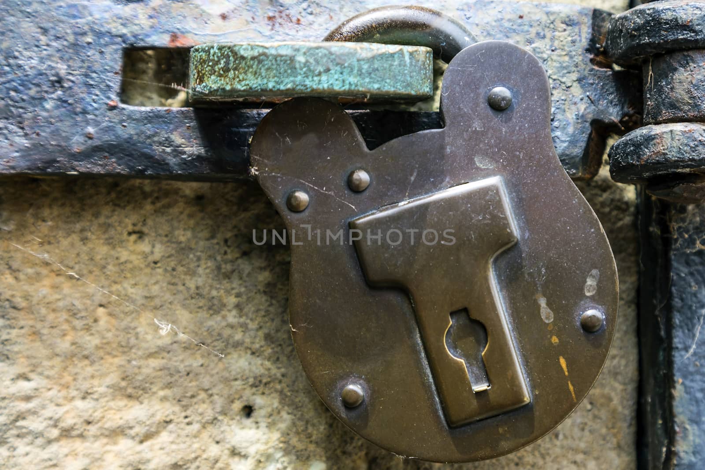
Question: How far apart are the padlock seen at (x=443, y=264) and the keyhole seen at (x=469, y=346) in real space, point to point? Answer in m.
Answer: 0.020m

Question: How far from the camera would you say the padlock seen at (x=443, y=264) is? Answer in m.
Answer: 0.207m

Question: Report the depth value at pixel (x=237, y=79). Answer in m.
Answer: 0.191m

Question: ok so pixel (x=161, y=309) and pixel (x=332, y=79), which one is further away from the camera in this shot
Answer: pixel (x=161, y=309)

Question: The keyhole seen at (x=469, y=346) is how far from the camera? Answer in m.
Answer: 0.209m

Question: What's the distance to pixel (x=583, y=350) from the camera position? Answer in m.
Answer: 0.211m

